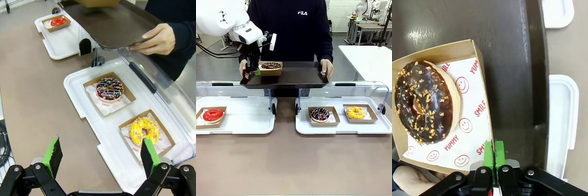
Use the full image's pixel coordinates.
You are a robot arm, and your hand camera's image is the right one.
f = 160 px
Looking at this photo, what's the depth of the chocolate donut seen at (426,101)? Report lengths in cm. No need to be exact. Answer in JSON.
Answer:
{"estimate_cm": 15}
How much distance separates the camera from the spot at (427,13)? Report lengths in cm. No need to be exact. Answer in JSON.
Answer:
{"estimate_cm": 19}
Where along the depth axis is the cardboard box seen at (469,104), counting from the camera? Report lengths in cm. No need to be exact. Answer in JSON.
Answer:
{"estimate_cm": 17}
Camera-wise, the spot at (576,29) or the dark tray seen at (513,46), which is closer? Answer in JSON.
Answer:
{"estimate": "dark tray seen at (513,46)"}
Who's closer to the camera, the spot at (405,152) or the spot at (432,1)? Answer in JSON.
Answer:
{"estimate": "spot at (432,1)"}
